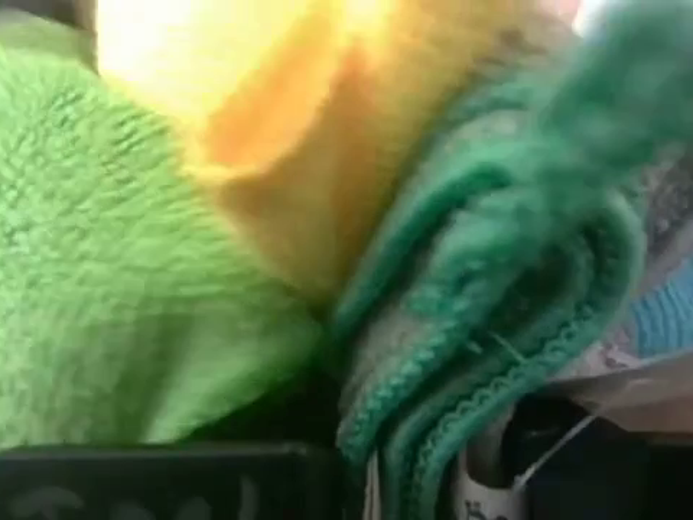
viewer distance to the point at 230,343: 3 inches
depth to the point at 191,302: 3 inches
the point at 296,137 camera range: 3 inches
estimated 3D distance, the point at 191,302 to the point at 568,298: 2 inches
